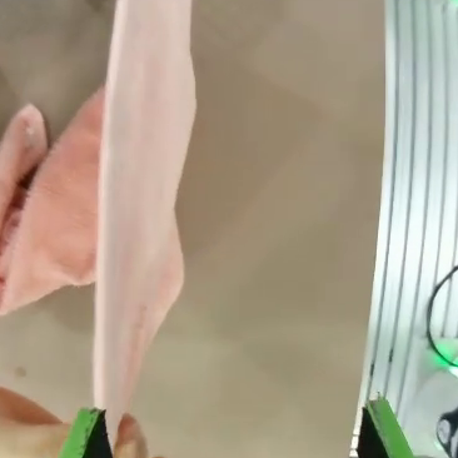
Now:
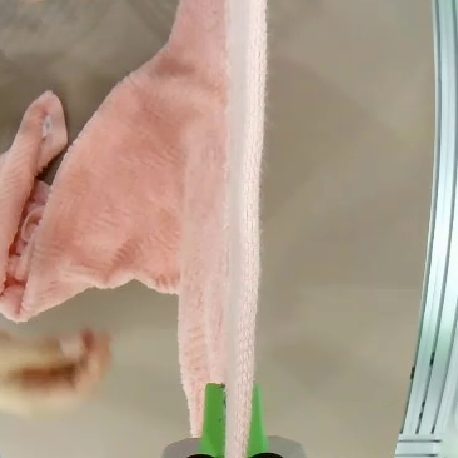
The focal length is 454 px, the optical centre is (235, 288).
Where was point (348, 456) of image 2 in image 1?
[308, 449]
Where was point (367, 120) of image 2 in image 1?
[319, 130]
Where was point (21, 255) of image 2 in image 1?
[3, 255]
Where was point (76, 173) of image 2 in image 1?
[52, 179]
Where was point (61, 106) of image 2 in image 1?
[42, 117]
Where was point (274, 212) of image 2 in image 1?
[233, 215]
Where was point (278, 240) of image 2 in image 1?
[236, 241]
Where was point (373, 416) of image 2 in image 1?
[329, 406]
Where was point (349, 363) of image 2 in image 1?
[305, 356]
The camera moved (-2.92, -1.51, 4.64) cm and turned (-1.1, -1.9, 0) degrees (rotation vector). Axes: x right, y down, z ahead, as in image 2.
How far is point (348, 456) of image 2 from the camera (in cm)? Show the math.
Same point in image 1: (308, 449)
Lens distortion: too large to triangulate
Depth ≈ 58.2 cm
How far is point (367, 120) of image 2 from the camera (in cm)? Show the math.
Same point in image 1: (319, 130)
Lens distortion: too large to triangulate
Depth ≈ 48.8 cm
